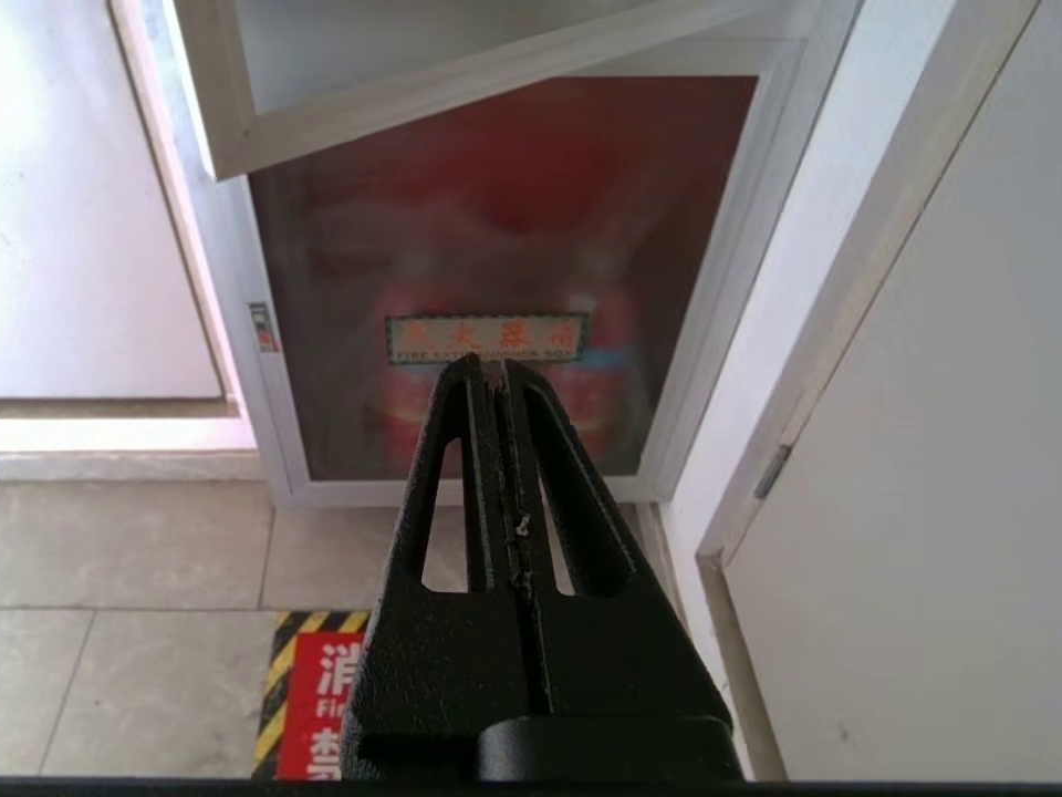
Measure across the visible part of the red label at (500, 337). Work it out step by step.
True size ≈ 28.3 cm
Opposite edges: (386, 340), (586, 336)
Size in pixels = √((586 - 386)² + (340 - 336)²) = 200 px
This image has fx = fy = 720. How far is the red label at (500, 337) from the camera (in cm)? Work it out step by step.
Depth = focal length · true size / size in pixels = 720 · 28.3 / 200 = 101.9 cm
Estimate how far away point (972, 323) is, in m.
0.604
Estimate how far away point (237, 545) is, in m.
1.421
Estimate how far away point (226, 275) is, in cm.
93.4
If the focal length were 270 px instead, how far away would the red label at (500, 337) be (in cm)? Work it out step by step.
Depth = focal length · true size / size in pixels = 270 · 28.3 / 200 = 38.2 cm
